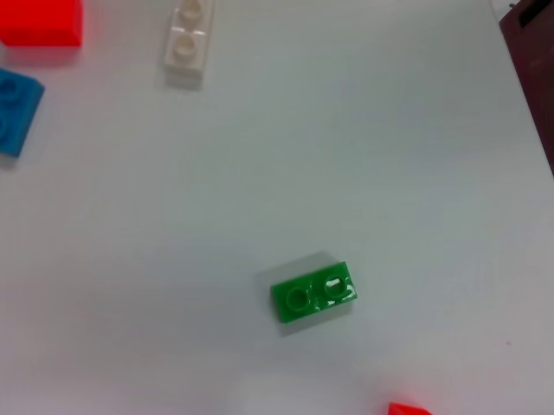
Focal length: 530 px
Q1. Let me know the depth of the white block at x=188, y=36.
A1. 220 mm

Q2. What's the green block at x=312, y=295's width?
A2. 16 mm

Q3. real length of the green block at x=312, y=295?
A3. 33 mm

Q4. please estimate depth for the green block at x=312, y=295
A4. 210 mm

